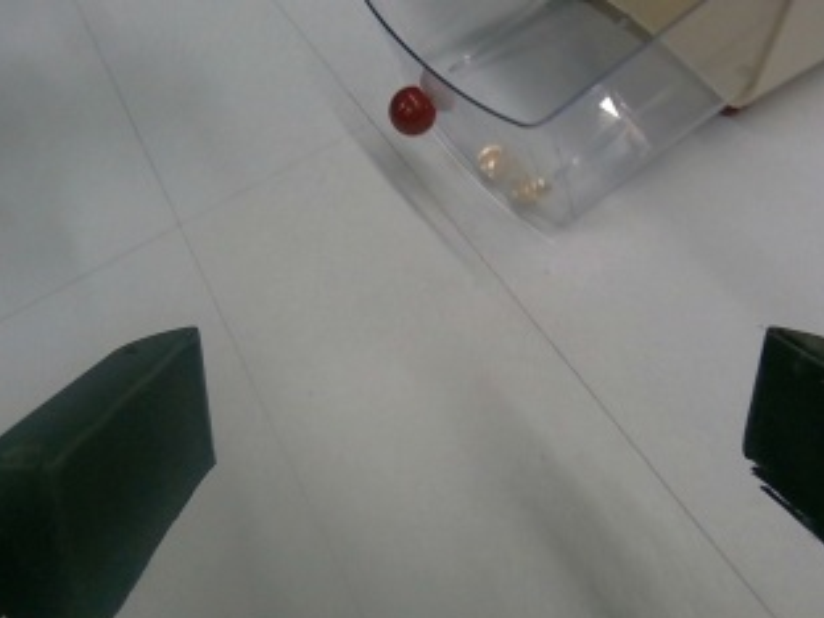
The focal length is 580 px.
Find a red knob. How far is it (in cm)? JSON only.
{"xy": [410, 106], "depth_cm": 20.1}
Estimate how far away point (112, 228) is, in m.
0.241
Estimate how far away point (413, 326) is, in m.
0.199
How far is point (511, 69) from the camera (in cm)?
24.9
